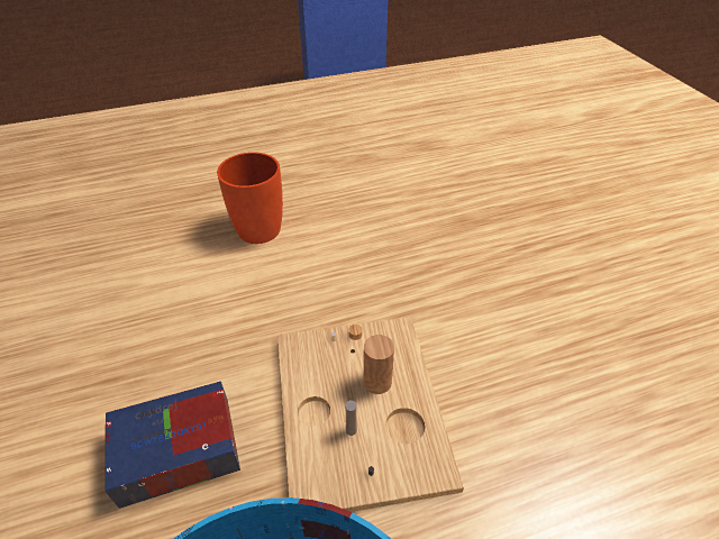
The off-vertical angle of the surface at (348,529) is 0°.
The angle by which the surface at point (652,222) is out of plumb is 90°.
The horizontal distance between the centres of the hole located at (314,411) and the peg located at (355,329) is 0.09 m.
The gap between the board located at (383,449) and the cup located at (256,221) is 0.14 m.
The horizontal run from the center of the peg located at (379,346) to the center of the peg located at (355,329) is 0.06 m.
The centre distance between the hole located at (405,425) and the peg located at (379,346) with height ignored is 0.05 m.
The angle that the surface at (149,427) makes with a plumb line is 90°.
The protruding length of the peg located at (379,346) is 0.05 m.
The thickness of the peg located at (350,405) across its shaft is 0.01 m.
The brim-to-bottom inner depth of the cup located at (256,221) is 0.08 m.
